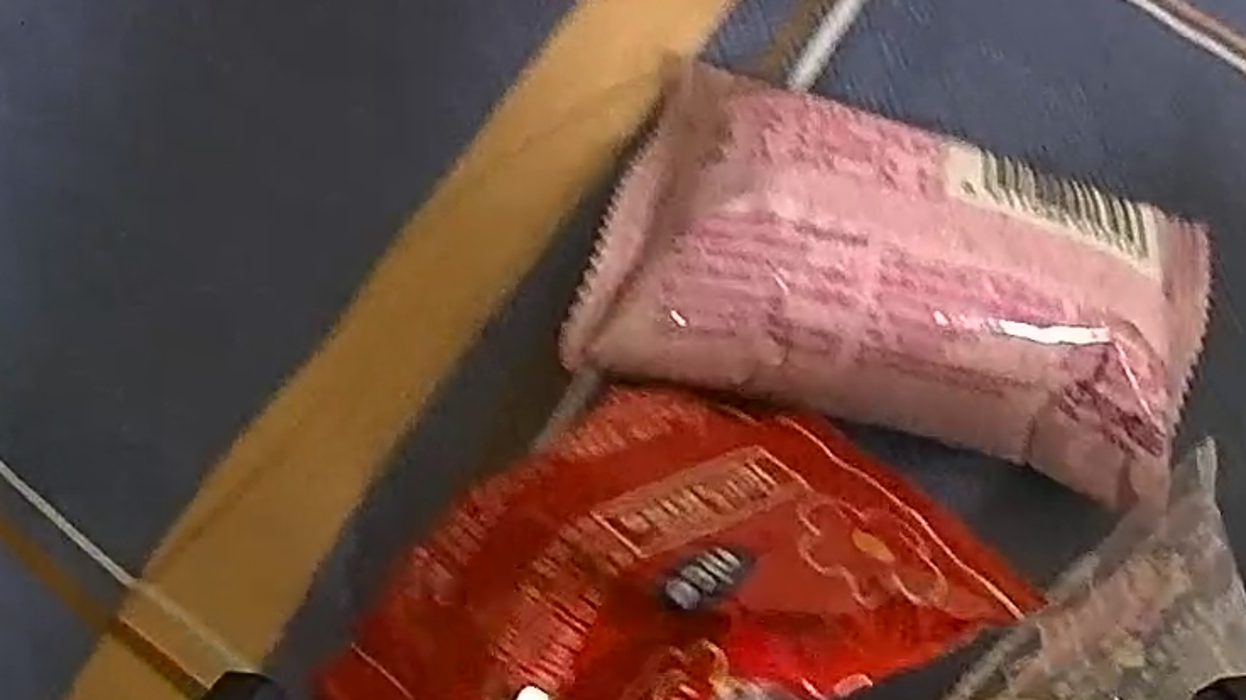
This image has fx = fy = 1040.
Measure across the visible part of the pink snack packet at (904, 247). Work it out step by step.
Physical size ~ 4.7 cm
Endpoints: (861, 420), (933, 133)
Size in the image = sqrt((933 - 861)**2 + (420 - 133)**2) = 296 px
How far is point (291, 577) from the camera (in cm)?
15.0
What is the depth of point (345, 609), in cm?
15.0
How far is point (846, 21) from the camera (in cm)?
20.5
